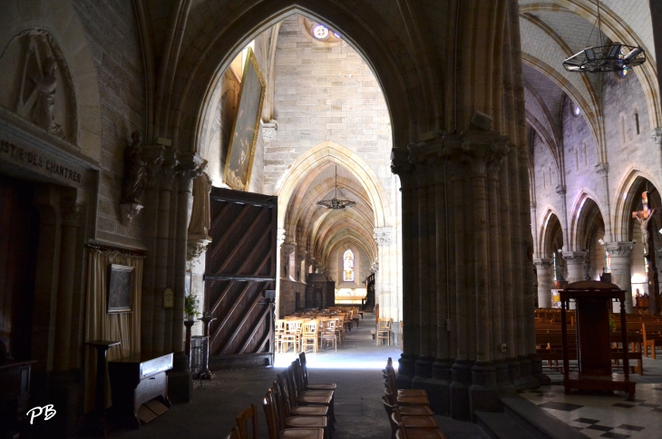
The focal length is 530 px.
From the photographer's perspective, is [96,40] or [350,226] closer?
[96,40]

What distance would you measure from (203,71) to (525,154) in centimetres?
583

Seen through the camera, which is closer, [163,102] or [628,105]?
[163,102]

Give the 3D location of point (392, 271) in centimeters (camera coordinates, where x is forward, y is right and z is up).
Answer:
(2073, 239, -204)

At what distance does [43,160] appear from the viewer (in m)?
6.10

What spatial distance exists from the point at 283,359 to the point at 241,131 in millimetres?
6398

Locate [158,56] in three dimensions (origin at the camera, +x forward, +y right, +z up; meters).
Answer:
(9.20, -3.00, 2.82)

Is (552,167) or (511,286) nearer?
(511,286)

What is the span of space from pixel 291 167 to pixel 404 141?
1258 centimetres

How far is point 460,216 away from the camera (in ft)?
26.2

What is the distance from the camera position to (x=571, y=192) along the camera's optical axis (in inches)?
1067

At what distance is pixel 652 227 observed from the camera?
2775 centimetres

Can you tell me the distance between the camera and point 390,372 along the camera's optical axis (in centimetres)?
566

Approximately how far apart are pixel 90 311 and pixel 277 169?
48.8ft

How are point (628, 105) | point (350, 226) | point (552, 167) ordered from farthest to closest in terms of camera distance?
point (350, 226) > point (552, 167) > point (628, 105)

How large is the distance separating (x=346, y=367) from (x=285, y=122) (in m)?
11.9

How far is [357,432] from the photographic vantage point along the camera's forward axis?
21.4ft

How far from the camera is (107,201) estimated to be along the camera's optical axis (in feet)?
25.1

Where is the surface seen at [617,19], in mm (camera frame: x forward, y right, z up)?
(17766, 9582, 6697)

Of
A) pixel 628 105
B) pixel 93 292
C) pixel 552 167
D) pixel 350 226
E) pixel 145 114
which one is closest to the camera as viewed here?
pixel 93 292

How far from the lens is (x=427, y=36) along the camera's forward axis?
8.95 metres

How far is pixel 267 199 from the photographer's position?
13320mm

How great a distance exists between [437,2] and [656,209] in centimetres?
1831
